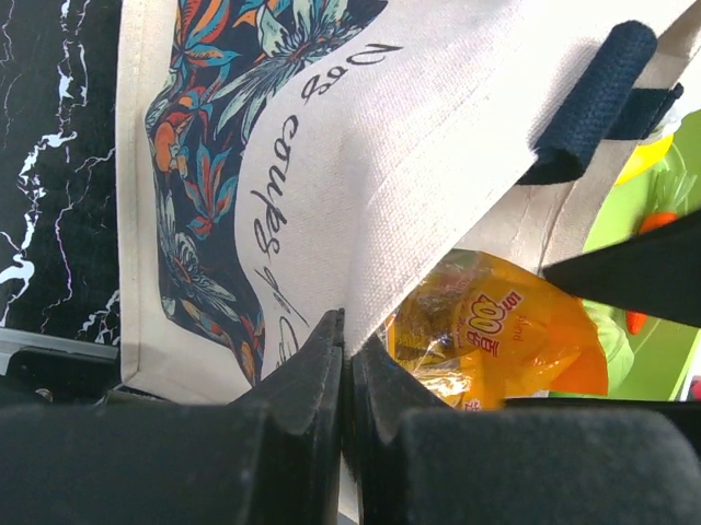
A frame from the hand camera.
- How far does the grocery bag located at (x=391, y=164) sit from the spot at pixel (x=606, y=338)?
- ~420mm
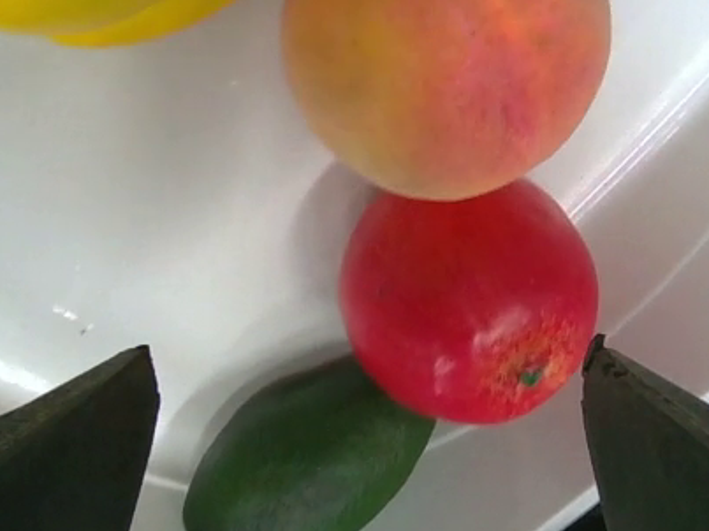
- How far does the red apple located at (x=470, y=299) sit from the spot at pixel (x=199, y=408)?
- ~127mm
